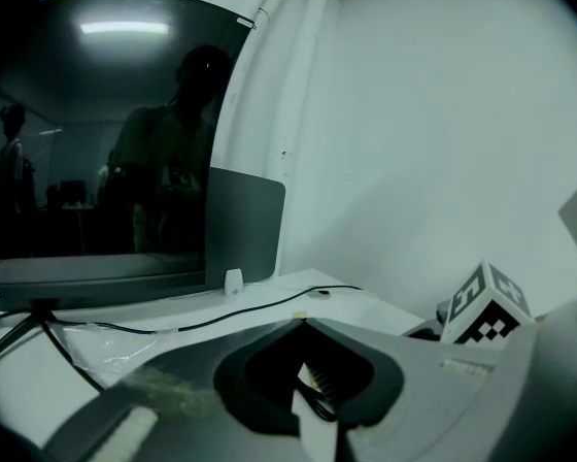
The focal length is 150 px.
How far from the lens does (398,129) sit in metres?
0.390

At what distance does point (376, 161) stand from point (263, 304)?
539 millimetres

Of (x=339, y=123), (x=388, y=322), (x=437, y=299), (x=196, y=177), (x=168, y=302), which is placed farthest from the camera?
(x=339, y=123)

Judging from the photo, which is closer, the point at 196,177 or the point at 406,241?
the point at 196,177

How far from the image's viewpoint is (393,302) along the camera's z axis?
0.412m

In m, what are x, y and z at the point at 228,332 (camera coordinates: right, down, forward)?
(-0.097, 0.159, 0.211)

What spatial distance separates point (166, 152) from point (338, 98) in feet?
2.338

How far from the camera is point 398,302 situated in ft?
1.314

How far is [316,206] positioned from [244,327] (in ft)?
1.696

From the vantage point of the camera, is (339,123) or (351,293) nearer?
(351,293)

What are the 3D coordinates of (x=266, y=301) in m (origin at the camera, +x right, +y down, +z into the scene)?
(-0.048, 0.149, 0.310)

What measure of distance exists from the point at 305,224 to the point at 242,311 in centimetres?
43.0

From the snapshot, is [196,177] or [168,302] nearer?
[196,177]

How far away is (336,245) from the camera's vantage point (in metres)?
0.571

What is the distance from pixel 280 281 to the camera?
41.1cm

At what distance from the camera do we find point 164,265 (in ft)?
0.462

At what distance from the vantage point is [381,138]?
43.2cm

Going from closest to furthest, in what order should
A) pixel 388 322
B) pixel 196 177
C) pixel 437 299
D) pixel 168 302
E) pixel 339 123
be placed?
pixel 196 177
pixel 168 302
pixel 388 322
pixel 437 299
pixel 339 123

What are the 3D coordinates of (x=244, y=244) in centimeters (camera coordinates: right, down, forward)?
(-9.1, 2.9, 31.7)

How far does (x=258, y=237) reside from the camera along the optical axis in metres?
0.335

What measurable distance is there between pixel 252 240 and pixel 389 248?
1.340 ft

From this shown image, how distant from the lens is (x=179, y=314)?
222mm

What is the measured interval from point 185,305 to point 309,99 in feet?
2.386
